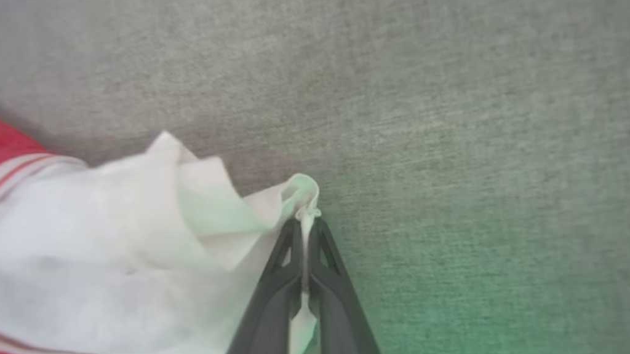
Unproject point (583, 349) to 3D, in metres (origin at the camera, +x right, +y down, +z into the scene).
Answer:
(0.073, 0.047, 0.083)

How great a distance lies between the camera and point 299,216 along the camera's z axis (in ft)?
0.305

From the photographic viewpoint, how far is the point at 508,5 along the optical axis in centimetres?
8.6

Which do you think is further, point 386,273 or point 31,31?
point 31,31

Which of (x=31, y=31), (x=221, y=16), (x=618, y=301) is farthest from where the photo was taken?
(x=31, y=31)

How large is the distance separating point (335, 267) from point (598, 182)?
0.073m

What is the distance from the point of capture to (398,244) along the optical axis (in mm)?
93

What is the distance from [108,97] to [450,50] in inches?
4.77

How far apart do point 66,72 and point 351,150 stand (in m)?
0.121

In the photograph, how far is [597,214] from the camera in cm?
8.2

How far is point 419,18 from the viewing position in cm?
9.1

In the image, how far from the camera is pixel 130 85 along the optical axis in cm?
11.1

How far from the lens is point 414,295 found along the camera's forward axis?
92 mm

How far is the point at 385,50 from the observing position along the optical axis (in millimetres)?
93

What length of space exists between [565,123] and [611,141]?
0.012 meters

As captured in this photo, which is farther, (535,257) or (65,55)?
(65,55)

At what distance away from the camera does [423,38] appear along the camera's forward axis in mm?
91

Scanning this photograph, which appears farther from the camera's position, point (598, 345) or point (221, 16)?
point (221, 16)

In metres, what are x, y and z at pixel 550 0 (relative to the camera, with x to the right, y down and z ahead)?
(0.065, -0.049, 0.084)

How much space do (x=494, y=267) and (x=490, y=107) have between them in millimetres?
45

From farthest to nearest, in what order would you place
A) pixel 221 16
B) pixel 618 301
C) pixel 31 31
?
pixel 31 31 → pixel 221 16 → pixel 618 301

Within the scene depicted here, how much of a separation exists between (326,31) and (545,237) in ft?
0.285

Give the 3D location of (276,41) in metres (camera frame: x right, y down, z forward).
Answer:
(-0.013, -0.045, 0.099)
